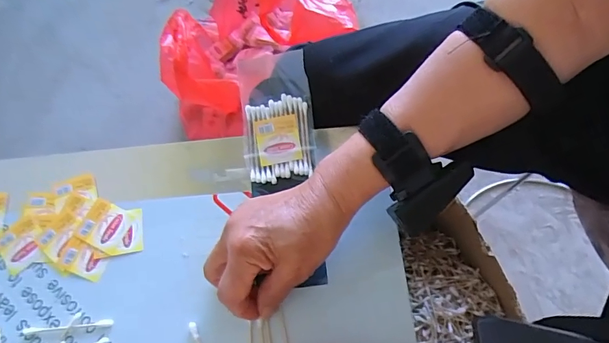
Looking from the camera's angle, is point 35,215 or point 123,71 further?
point 123,71

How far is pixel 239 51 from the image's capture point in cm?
88.8

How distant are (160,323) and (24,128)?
31.78 inches

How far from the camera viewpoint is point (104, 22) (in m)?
1.07

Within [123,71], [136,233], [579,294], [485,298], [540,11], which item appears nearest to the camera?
[540,11]

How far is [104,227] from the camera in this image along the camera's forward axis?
0.37 meters

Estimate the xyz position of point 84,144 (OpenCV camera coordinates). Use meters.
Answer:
(-0.507, -0.062, 0.943)

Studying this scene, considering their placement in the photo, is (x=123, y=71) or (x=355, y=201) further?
(x=123, y=71)

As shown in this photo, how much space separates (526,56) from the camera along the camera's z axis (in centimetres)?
26.6

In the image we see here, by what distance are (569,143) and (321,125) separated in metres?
0.22

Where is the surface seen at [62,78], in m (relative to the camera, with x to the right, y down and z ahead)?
(-0.601, -0.231, 1.020)

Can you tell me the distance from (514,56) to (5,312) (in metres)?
0.44

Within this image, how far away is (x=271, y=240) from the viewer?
0.28 m

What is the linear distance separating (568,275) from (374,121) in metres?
0.70

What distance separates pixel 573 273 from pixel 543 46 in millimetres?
681

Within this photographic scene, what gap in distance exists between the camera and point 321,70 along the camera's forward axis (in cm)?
37.9

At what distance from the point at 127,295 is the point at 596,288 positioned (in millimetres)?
826

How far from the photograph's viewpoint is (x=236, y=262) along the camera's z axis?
28.2 centimetres

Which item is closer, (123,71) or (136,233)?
(136,233)

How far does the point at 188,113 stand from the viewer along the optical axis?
83.0cm

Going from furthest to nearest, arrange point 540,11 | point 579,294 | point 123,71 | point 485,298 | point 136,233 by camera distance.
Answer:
point 123,71 > point 579,294 > point 485,298 > point 136,233 > point 540,11

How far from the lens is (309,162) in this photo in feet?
1.24

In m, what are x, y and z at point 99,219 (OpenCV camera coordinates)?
(-0.186, 0.044, 0.371)
